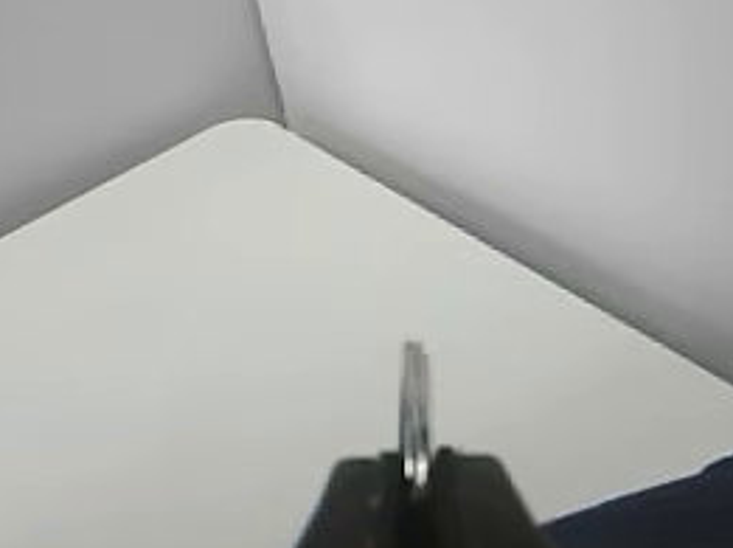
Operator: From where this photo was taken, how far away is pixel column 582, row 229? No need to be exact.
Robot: 66 centimetres
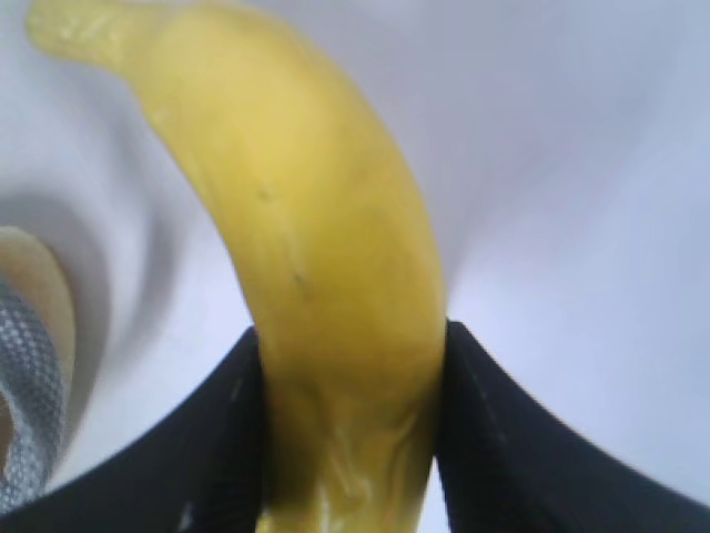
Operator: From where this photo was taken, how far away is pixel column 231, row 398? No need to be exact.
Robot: 9 centimetres
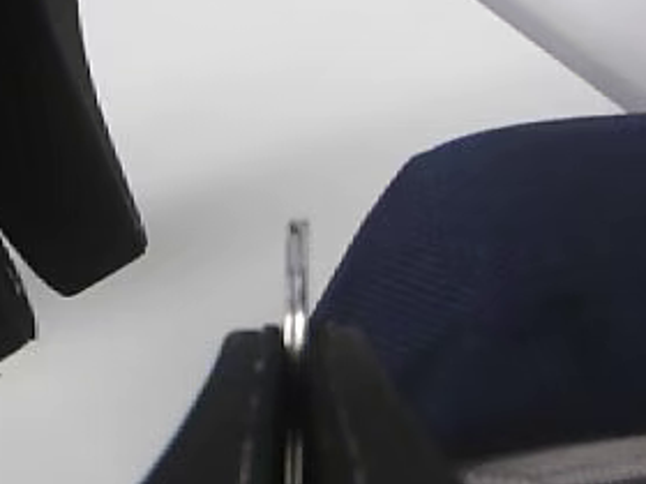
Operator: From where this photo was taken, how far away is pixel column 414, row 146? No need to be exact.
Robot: 61 centimetres
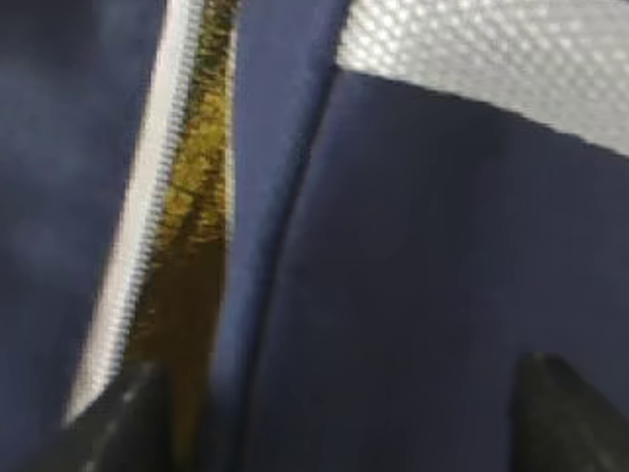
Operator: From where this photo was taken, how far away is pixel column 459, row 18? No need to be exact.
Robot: 10 centimetres
